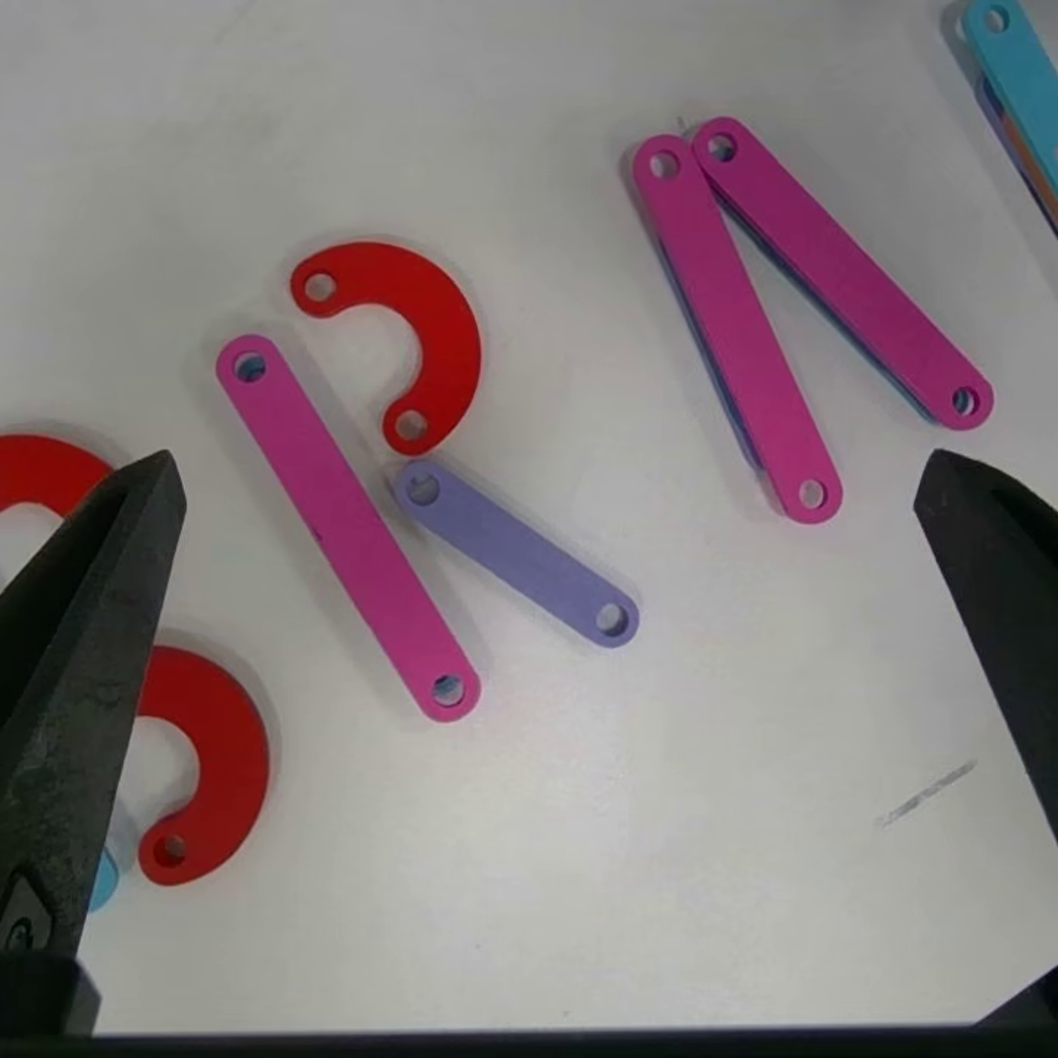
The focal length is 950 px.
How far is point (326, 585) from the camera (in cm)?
29.2
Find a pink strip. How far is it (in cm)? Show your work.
Pixel: (326, 494)
Edges: (232, 341), (462, 715)
Size in the image = √((462 - 232)² + (715 - 341)²) = 439 px
Real size ≈ 13.1 cm
Depth = focal length · real size / size in the image = 950 · 13.1 / 439 = 28.3 cm
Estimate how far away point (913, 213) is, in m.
0.313
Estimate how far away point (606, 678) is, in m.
0.299
